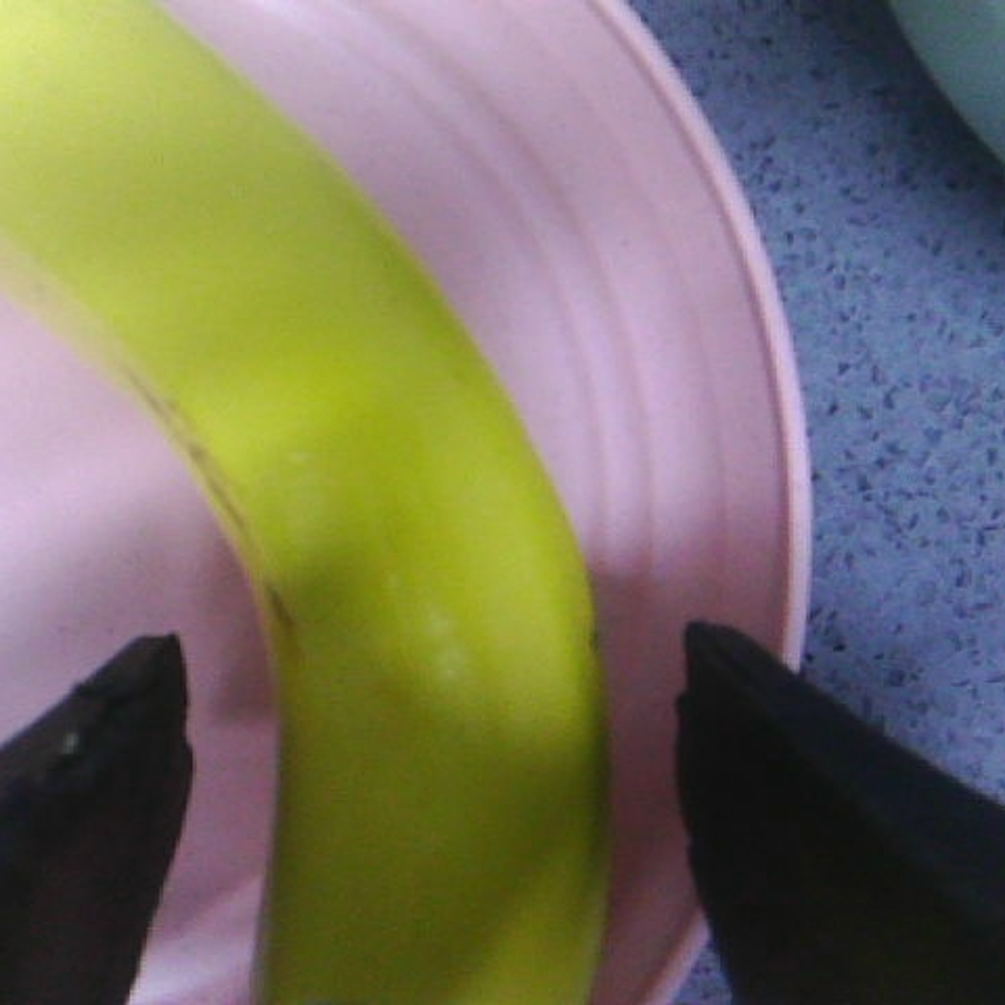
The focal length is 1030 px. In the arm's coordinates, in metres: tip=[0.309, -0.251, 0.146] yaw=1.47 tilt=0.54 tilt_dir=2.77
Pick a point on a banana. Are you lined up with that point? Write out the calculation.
Banana: pixel (70, 141)
Where the gripper would land: (429, 754)
Offset right in the picture ≈ -0.041 m
Offset up in the picture ≈ 0.060 m
Picture right, in the arm's axes = (cos(yaw), sin(yaw)) = (cos(1.47), sin(1.47)) = (0.101, 0.995)
Picture up, in the arm's axes = (-sin(yaw), cos(yaw)) = (-0.995, 0.101)
Move = offset right * picture right + offset up * picture up = -0.041 * (0.101, 0.995) + 0.060 * (-0.995, 0.101) = (-0.064, -0.035) m
Target = tip + move = (0.309, -0.251) + (-0.064, -0.035) = (0.245, -0.286) m
Length of the move = sqrt((-0.064)^2 + (-0.035)^2) = 0.073 m
Lined up (within 0.02 m)? 0.073 >= 0.02, so no
